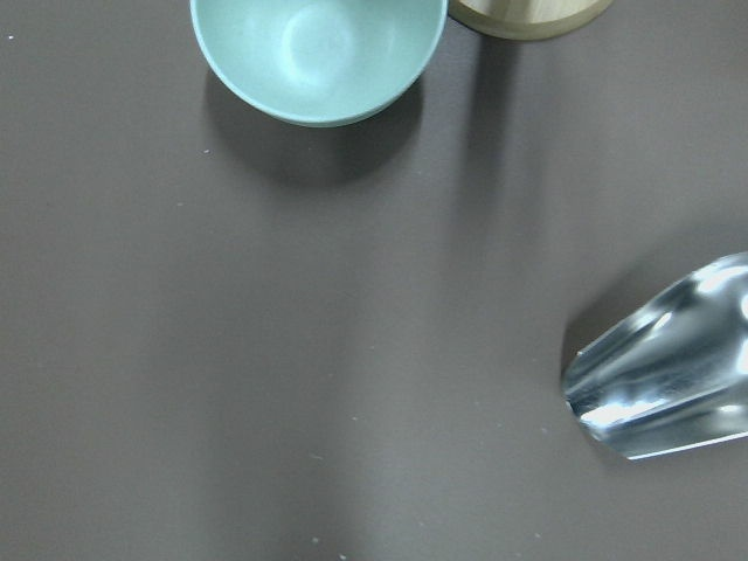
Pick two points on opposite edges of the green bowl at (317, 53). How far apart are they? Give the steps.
Actual size ≈ 11.9 cm
Opposite edges: (208, 63), (428, 63)
Size in pixels = 428 - 208 = 220 px
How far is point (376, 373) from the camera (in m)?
0.333
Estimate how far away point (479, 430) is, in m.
0.332
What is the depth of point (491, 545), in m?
0.330
